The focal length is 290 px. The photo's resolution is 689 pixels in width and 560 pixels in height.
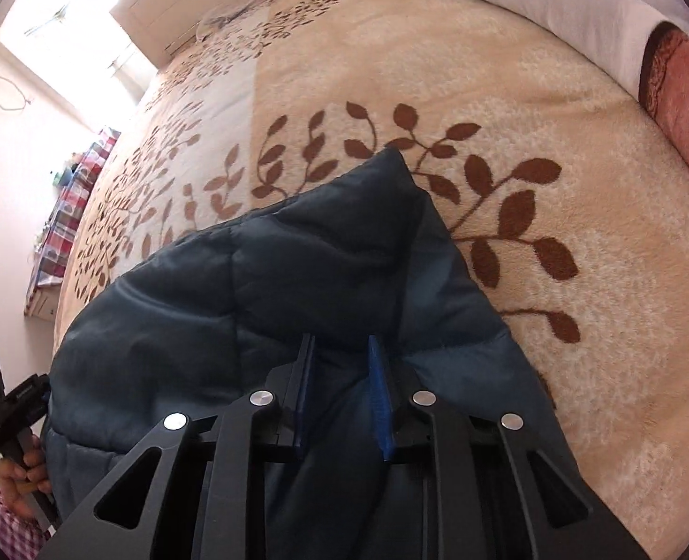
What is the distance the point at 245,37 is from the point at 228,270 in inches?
26.78

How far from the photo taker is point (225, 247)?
0.146 metres

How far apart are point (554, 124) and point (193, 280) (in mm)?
244

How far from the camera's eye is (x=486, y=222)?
0.135 m

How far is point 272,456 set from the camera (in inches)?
2.54

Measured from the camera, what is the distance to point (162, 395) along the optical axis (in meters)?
0.128

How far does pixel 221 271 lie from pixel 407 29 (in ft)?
1.060

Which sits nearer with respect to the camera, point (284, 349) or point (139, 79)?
point (284, 349)

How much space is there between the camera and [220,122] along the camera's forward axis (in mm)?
296

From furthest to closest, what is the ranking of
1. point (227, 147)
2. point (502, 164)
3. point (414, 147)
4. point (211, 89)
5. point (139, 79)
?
point (139, 79), point (211, 89), point (227, 147), point (414, 147), point (502, 164)

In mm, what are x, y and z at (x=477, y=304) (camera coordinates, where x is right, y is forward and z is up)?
(57, 114, -10)

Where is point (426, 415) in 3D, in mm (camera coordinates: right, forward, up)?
(23, 72, -38)

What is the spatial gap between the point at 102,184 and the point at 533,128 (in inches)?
34.85

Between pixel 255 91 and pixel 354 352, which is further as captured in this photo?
pixel 255 91

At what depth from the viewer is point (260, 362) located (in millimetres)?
134

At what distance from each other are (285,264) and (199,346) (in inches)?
2.48

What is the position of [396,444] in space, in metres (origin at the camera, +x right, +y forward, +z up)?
(0.013, 0.065, -0.042)

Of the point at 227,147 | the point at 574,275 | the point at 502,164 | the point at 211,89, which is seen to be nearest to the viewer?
the point at 574,275

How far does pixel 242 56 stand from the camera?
39.9 cm

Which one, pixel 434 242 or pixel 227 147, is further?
pixel 227 147

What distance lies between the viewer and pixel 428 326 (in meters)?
0.120

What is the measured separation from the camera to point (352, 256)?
132 millimetres

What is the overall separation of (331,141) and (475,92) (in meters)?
0.118
